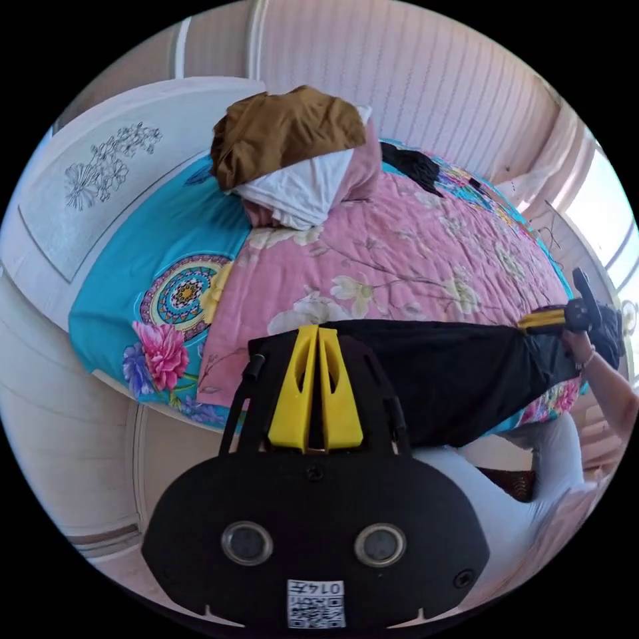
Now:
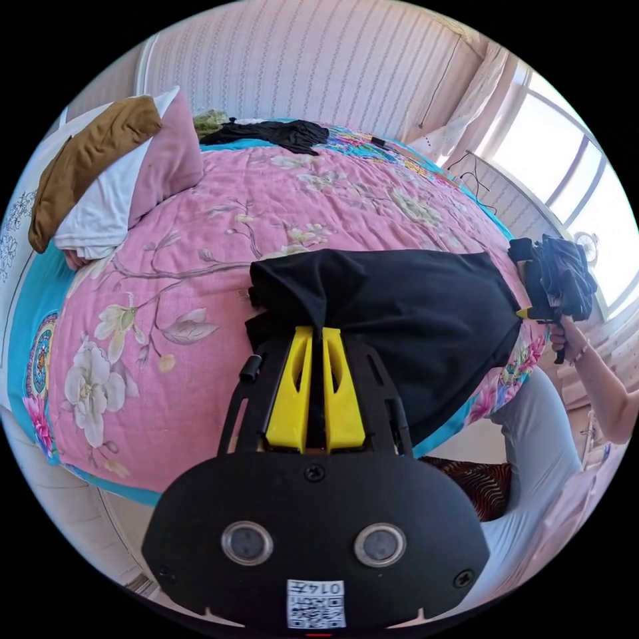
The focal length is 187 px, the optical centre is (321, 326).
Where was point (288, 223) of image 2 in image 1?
[450, 261]
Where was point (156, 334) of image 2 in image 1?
[392, 309]
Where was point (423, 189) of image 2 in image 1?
[513, 244]
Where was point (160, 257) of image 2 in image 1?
[378, 256]
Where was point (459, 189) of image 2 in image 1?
[536, 242]
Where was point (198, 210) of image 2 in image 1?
[387, 227]
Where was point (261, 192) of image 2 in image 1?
[424, 227]
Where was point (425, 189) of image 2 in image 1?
[514, 244]
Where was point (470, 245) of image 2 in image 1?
[540, 299]
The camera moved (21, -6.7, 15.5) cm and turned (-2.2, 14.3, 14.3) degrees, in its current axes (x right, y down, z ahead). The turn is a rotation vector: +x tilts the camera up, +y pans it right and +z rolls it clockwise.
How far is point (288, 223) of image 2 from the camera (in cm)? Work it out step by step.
Match in image 1: (450, 261)
Lens distortion: too large to triangulate
Depth ≈ 26.7 cm
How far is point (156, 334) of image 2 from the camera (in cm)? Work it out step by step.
Match in image 1: (392, 309)
Lens distortion: too large to triangulate
Depth ≈ 15.6 cm
